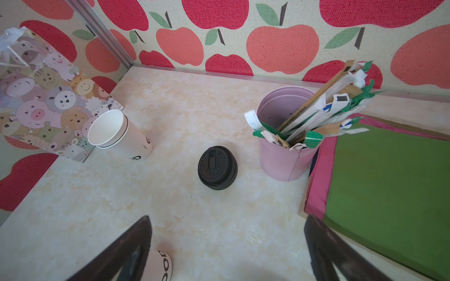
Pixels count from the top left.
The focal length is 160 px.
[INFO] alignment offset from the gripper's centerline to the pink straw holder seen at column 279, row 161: 3.3 in right, then 2.4 in down
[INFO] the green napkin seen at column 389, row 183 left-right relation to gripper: right
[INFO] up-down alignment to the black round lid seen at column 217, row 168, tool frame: 5.0 in down
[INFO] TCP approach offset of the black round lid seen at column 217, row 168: 8.5 in
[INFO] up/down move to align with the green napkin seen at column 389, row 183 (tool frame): 3.8 in down
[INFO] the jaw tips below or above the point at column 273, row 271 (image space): above
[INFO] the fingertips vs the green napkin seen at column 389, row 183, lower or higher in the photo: lower
